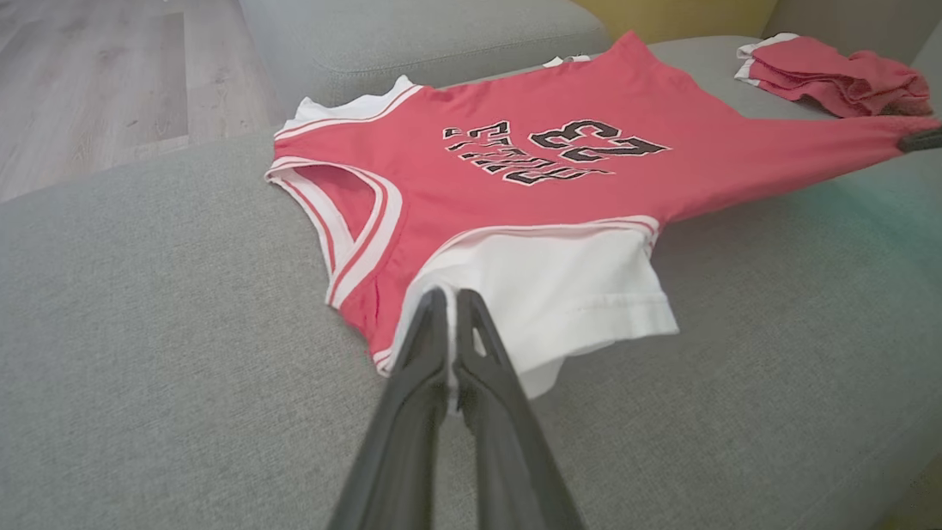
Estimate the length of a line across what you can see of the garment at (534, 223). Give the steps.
True size ≈ 40.2 cm
Edge pixels: (325, 263), (898, 154)
Size in the image = √((898 − 325)² + (263 − 154)²) = 583 px
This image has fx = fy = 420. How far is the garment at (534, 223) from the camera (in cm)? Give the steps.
Depth = focal length × true size / size in the image = 420 × 40.2 / 583 = 29.0 cm
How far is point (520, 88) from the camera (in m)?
0.448
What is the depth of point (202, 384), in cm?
22.0
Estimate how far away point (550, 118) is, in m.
0.393
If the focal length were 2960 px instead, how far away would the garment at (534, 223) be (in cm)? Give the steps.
Depth = focal length × true size / size in the image = 2960 × 40.2 / 583 = 204.1 cm
